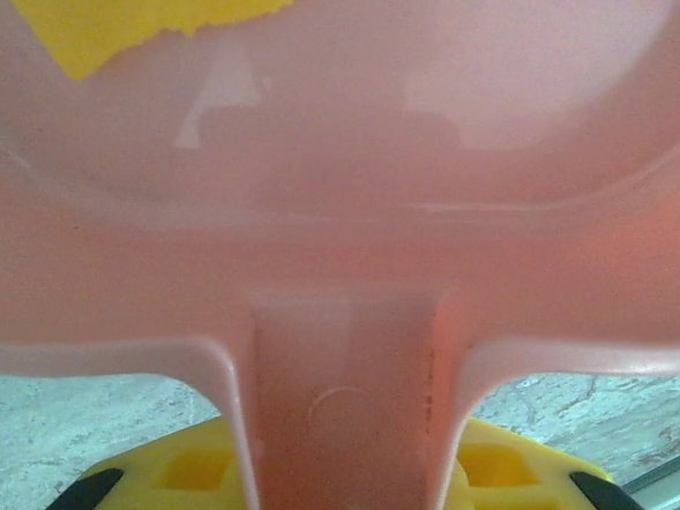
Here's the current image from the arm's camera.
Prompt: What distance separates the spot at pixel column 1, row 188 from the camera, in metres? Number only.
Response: 0.069

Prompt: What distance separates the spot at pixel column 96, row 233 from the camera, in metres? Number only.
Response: 0.068

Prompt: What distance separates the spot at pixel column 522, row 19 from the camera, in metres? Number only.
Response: 0.068

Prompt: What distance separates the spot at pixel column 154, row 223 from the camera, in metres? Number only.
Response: 0.073

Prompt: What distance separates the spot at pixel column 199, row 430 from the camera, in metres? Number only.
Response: 0.074

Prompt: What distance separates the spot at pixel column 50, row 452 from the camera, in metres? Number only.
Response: 0.157

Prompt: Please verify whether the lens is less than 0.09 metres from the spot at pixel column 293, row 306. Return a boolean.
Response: true

